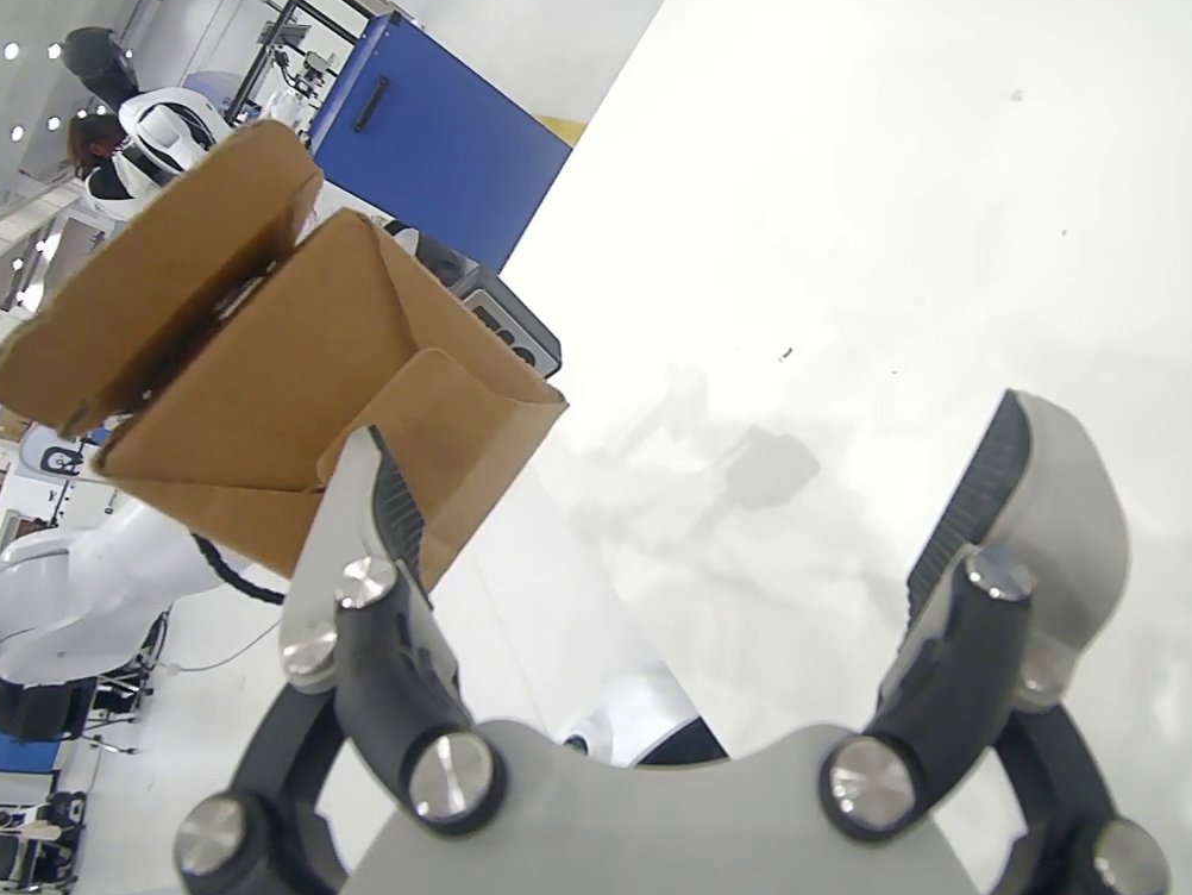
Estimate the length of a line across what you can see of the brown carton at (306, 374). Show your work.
Actual size: about 8.3 cm
Edges: (170, 515), (416, 262)
Size in pixels = sqrt((416 - 170)^2 + (515 - 262)^2) = 353 px
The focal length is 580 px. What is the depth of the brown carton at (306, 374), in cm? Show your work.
Distance = focal length * actual size / size in pixels = 580 * 8.3 / 353 = 13.6 cm
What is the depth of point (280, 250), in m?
0.136
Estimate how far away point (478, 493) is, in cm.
17.7
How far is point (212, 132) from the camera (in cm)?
201.3
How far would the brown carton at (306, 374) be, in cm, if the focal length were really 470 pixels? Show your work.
Distance = focal length * actual size / size in pixels = 470 * 8.3 / 353 = 11.1 cm
